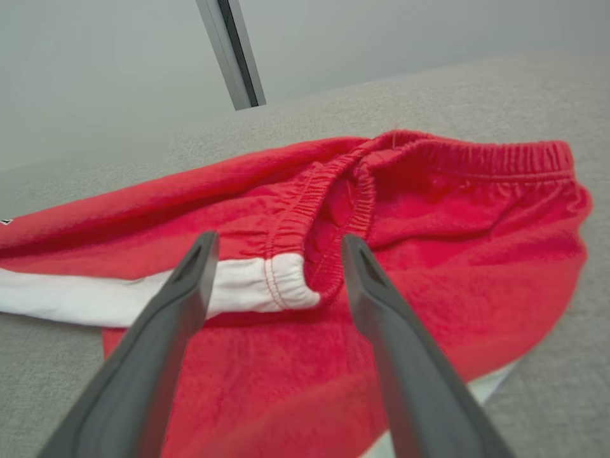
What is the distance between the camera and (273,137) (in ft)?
0.91

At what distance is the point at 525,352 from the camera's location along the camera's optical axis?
12.1 cm

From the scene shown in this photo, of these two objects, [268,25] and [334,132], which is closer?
[334,132]

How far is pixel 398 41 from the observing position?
22.89 inches

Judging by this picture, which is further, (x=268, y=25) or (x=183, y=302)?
(x=268, y=25)

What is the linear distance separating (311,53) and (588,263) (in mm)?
584

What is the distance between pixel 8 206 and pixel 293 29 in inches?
20.55

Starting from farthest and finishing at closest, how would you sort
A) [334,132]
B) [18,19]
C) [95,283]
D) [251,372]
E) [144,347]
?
[18,19] → [334,132] → [95,283] → [251,372] → [144,347]

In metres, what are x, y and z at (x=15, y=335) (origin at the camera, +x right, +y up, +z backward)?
(-0.169, -0.063, -0.167)

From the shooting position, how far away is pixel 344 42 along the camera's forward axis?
0.58m

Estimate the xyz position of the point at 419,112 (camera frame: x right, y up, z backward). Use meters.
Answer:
(0.093, 0.094, -0.259)

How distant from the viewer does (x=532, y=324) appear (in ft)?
0.40

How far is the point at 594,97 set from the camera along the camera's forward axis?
0.23 metres

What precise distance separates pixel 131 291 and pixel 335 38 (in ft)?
1.93

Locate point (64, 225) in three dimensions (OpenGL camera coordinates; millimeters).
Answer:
(-144, 2, -175)

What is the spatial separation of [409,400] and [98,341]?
160 millimetres

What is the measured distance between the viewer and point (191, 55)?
0.58 m

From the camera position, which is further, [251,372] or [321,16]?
[321,16]

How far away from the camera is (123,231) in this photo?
0.611 feet

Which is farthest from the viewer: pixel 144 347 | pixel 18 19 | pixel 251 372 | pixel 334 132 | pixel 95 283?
pixel 18 19

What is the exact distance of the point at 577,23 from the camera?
1.826ft

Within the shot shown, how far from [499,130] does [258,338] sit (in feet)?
0.69

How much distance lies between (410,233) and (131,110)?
696 mm
